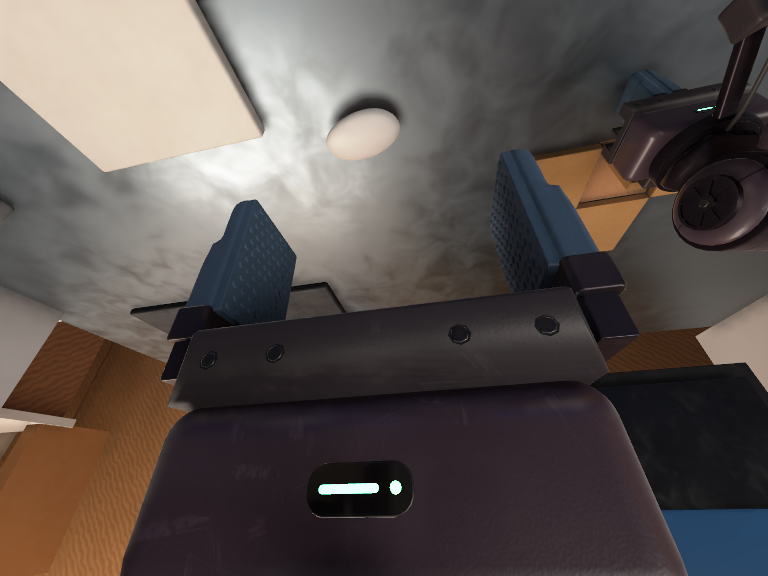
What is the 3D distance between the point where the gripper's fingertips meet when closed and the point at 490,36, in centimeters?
27.7

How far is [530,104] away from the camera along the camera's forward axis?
0.330 metres

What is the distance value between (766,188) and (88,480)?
8.306 feet

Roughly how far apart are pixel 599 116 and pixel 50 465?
2411 mm

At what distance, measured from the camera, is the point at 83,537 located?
61.13 inches

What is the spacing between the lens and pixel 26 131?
0.340 metres

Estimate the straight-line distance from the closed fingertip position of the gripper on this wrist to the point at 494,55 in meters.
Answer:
0.281

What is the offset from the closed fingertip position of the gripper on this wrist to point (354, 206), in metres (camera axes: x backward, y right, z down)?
(-0.318, -0.044, -0.092)

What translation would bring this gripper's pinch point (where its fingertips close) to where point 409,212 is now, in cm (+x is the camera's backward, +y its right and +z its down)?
(-33.1, 4.2, -8.6)

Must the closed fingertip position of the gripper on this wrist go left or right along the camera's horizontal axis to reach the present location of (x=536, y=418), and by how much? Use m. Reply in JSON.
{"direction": "right", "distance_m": 0.028}

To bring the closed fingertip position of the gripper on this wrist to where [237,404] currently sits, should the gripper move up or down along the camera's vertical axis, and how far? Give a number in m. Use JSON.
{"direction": "down", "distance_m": 0.060}

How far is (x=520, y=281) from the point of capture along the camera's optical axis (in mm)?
100

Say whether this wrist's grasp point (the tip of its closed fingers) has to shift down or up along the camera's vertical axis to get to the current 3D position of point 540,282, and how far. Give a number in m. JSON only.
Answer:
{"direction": "down", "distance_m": 0.031}

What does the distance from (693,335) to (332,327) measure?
2167 millimetres

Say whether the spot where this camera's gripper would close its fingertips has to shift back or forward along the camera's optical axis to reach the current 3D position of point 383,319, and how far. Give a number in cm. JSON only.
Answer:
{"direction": "back", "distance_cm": 5.9}

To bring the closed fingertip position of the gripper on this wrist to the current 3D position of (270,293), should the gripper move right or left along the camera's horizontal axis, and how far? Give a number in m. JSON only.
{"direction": "left", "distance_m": 0.045}

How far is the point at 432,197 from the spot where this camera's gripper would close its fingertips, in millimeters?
333

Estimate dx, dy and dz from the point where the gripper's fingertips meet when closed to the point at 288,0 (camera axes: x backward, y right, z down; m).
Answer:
(-0.127, -0.082, -0.218)

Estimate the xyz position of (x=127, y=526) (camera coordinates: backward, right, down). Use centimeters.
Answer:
(-154.0, -135.6, 126.1)

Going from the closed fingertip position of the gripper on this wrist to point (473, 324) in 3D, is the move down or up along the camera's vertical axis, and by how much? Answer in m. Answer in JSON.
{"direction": "down", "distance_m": 0.041}
